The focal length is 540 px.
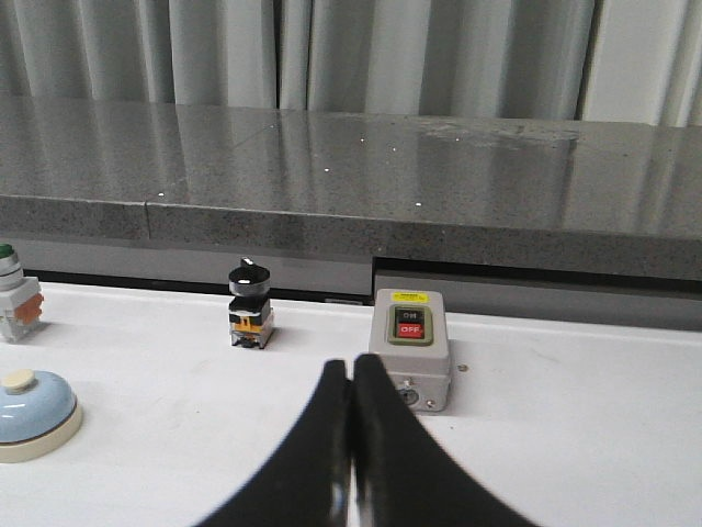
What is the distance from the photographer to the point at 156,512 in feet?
1.032

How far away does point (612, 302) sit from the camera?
50.6 cm

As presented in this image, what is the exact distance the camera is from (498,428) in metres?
0.381

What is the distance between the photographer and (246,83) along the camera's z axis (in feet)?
3.533

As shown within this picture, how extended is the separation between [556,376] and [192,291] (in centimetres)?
36.4

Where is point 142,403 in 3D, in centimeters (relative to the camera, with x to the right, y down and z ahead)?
(-15.2, 11.3, 40.2)

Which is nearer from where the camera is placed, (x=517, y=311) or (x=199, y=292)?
(x=517, y=311)

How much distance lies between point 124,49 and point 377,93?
529mm

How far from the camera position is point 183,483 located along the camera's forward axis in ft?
1.095

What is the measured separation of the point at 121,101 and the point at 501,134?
765 millimetres

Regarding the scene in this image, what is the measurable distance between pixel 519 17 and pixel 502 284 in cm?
67.4

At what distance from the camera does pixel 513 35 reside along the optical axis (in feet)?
3.271

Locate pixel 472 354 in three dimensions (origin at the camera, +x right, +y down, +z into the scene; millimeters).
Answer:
(107, 88, 464)

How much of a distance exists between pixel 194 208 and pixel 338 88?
645 mm

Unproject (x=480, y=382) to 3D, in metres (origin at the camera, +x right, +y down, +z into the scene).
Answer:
(0.106, 0.104, 0.429)

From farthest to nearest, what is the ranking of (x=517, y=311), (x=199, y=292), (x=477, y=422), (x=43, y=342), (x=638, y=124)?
(x=638, y=124)
(x=199, y=292)
(x=517, y=311)
(x=43, y=342)
(x=477, y=422)

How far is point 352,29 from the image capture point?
3.419ft

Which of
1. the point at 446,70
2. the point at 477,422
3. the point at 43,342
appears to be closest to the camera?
the point at 477,422

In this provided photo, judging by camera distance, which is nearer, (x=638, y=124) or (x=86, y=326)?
(x=86, y=326)

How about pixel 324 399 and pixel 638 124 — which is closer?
pixel 324 399

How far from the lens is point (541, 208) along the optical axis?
52.9 cm

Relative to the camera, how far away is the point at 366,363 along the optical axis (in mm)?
108

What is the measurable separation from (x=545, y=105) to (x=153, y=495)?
38.01 inches
